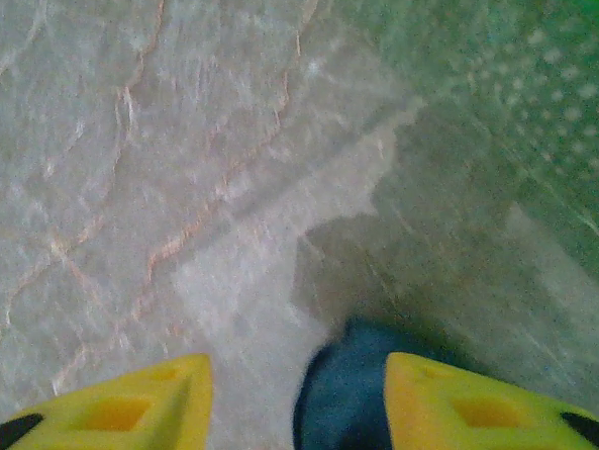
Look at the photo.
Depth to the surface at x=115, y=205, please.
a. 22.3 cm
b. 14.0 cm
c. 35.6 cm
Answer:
b
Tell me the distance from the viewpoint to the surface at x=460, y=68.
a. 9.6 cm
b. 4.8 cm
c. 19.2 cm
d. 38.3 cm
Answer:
a
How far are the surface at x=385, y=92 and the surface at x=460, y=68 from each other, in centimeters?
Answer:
1.9 cm
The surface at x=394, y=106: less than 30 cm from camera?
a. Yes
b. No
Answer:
a
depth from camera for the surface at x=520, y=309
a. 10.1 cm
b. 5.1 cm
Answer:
a
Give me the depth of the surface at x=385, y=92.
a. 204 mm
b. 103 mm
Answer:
b
